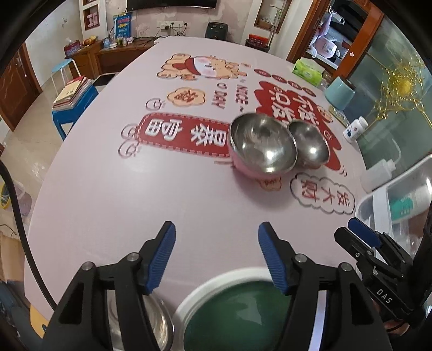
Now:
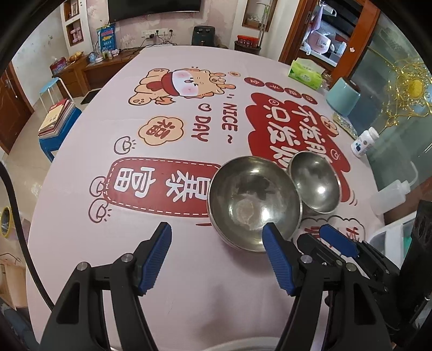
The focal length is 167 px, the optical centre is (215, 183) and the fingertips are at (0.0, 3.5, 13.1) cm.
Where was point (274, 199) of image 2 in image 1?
[276, 142]
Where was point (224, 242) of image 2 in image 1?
[238, 171]
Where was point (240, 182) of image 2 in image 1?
[250, 128]
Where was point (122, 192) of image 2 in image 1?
[152, 135]
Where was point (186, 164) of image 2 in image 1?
[207, 121]
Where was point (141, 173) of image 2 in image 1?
[170, 123]
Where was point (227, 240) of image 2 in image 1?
[242, 166]
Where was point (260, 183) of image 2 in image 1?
[265, 132]
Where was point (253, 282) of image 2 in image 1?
[260, 213]
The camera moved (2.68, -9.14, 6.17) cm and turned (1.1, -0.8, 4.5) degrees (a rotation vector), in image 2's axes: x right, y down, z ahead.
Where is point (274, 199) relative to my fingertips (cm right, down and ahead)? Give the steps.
Same point in image 1: (276, 142)
Lens distortion: small
With the camera's turn undone = (276, 142) rotated by (-1.1, 0.8, -4.5) degrees = (275, 140)
Parallax in y = 140 - 199 = -59 px
Pixels from centre = 140 - 183 = -43 px
Depth = (focal length * move down - pixels from centre * move ahead) / parallax = (167 * (-9.14) - (-43) * 6.17) / (-59) = (-1526.38 - (-265.31)) / (-59) = -1261.07 / (-59) = 21.4 cm
Right of the camera ~ 8.1 cm
Down from the camera ~ 2.2 cm
From the fingertips = (right, down, depth) - fingertips = (8.1, 2.2, 21.4) - (0.0, 3.5, 13.1) = (8.1, -1.3, 8.3) cm
Would closing now pinch that exact spot? no
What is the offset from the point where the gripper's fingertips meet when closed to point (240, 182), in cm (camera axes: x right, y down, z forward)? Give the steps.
Same point in image 1: (250, 128)
Lens distortion: too large to triangulate
Depth ~ 21.2 cm
Right of the camera = (x - centre x) * depth / focal length = (240 - 215) * 21.2 / 167 = 3.2 cm
Down from the camera = (y - centre y) * depth / focal length = (182 - 183) * 21.2 / 167 = -0.1 cm
From the fingertips = (right, down, depth) - fingertips = (3.2, -0.1, 21.2) - (0.0, 3.5, 13.1) = (3.2, -3.6, 8.1) cm
Would closing now pinch that exact spot? no
